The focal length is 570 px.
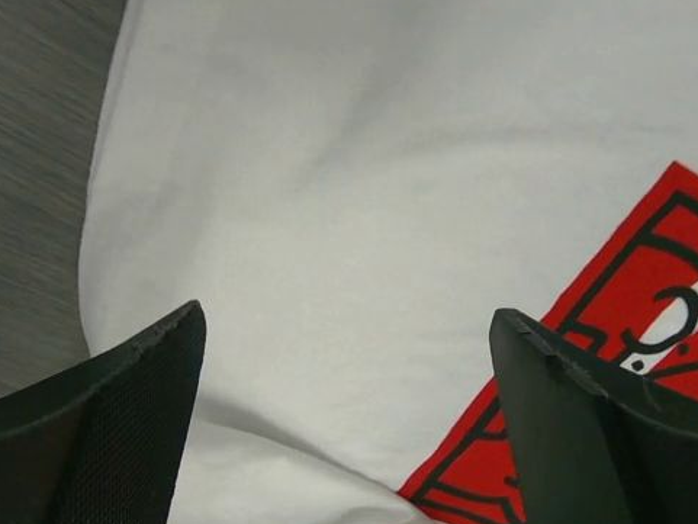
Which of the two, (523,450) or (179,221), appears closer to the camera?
(523,450)

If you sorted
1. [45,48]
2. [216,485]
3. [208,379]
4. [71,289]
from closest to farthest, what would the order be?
[45,48]
[71,289]
[208,379]
[216,485]

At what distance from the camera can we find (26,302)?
262 millimetres

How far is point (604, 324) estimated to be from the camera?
0.289 metres

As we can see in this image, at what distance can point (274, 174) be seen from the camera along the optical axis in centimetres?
23.6

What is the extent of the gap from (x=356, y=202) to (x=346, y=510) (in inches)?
8.20

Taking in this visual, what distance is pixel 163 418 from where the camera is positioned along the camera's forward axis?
113 millimetres

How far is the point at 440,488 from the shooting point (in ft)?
1.148

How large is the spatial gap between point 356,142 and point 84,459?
0.172 metres

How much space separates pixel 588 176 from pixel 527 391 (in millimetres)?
160

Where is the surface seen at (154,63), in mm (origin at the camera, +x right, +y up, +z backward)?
(-72, 74, -210)

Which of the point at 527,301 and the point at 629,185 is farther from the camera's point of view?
the point at 527,301

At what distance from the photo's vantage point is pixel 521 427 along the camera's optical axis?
0.119 meters

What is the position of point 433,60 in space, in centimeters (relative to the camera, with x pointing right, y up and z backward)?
(3.2, 7.7, -21.5)

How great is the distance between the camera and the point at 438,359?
0.967 feet

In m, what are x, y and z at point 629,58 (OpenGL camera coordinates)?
(0.111, 0.081, -0.219)

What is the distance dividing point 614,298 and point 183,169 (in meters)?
0.213

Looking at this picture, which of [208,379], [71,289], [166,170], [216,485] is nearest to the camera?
[166,170]

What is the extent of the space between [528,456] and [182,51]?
179 mm

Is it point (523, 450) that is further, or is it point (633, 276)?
point (633, 276)

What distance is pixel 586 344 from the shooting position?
0.296m

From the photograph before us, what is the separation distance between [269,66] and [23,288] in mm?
151

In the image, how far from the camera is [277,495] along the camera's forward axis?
0.339m
